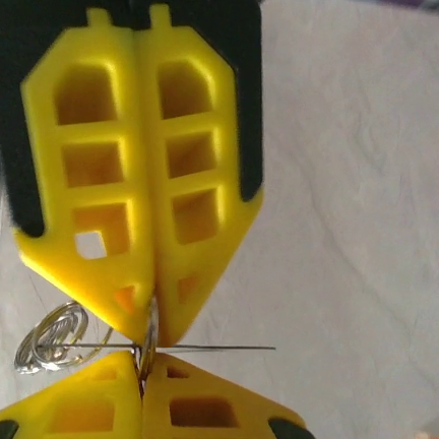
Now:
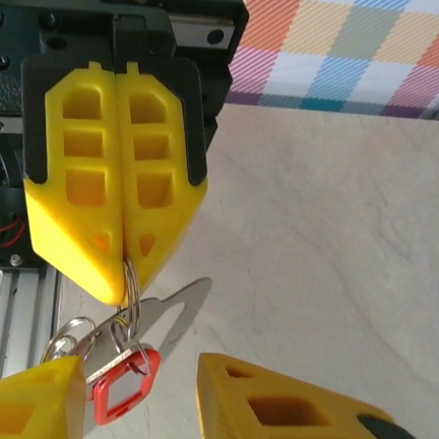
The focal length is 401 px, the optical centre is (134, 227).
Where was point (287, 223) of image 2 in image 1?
hidden
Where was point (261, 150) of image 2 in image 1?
hidden
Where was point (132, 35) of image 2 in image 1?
moved
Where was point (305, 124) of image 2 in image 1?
[294, 6]
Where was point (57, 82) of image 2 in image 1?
moved
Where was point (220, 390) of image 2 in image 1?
on the gripper
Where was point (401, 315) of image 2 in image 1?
[364, 229]
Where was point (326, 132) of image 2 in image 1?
[317, 19]
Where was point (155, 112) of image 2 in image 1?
moved
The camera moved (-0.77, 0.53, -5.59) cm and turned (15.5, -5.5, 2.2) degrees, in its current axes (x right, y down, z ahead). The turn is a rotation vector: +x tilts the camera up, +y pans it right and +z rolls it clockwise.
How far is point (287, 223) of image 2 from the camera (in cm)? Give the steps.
Same point in image 1: hidden, so can't triangulate
Depth by eye ≈ 55.4 cm
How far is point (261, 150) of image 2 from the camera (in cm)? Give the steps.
Same point in image 1: hidden, so can't triangulate
Depth by eye ≈ 64.1 cm
